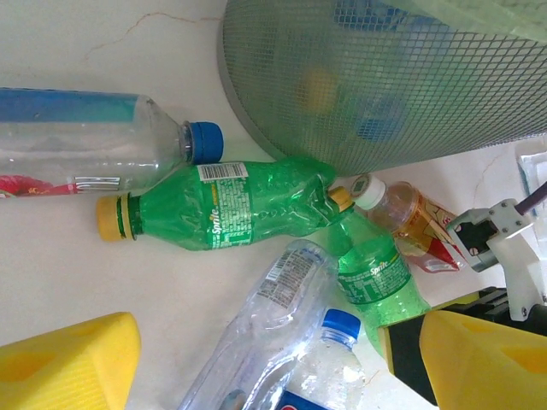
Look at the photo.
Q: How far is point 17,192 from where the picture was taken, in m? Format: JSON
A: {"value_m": 0.189}
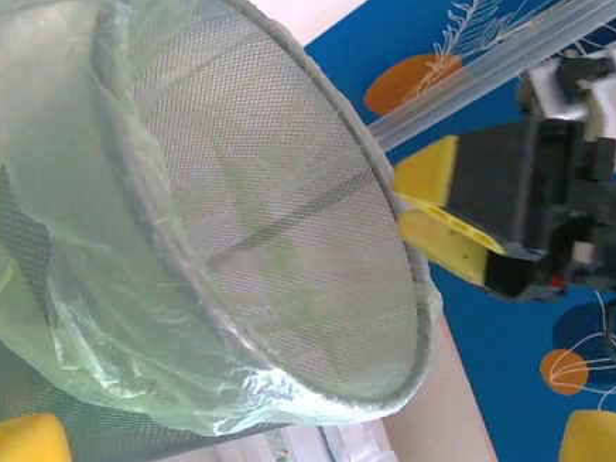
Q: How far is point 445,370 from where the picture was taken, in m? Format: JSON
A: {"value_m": 0.846}
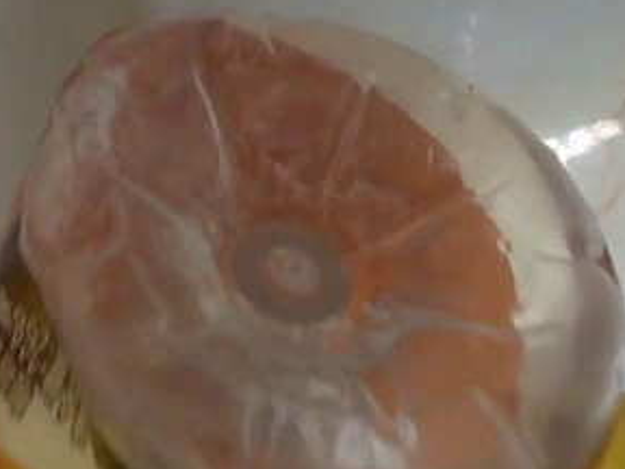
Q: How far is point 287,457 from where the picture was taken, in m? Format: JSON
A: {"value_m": 0.071}
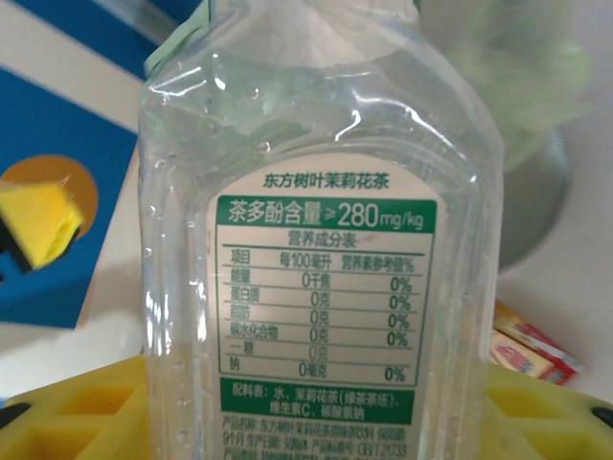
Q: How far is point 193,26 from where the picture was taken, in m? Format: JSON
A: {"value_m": 0.496}
